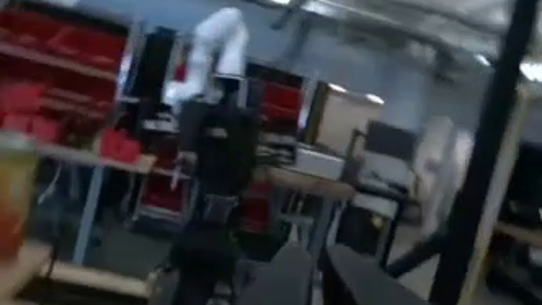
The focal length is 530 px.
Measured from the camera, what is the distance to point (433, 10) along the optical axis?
5.12 meters

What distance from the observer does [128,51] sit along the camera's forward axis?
4.62 m

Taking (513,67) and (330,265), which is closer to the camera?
(330,265)

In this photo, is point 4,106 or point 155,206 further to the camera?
point 155,206

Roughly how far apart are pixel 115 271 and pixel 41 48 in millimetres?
2120

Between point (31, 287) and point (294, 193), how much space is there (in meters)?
1.91

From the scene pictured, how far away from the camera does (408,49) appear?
5.21 m

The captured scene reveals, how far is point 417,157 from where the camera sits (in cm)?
520.7

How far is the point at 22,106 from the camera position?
3.05 metres

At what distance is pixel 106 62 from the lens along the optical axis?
457.9 cm

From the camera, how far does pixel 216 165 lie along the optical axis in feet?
2.21

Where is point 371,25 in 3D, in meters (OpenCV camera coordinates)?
(0.978, -1.232, 5.206)

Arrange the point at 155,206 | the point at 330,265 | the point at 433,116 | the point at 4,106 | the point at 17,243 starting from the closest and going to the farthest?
the point at 330,265 → the point at 17,243 → the point at 4,106 → the point at 155,206 → the point at 433,116

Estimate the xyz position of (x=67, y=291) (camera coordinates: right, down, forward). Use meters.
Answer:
(-0.292, 0.200, 0.751)

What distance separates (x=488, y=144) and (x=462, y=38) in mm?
4819

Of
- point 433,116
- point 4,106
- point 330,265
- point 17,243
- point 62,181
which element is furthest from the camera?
point 433,116

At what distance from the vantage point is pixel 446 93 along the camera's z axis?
204.14 inches

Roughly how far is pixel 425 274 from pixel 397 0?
4730 mm

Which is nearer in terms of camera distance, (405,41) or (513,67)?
(513,67)

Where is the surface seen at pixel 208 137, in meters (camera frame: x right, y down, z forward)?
(-0.073, -0.016, 0.621)

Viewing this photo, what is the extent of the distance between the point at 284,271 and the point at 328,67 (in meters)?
5.20

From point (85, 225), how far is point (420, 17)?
3673 millimetres

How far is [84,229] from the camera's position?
343.7 centimetres
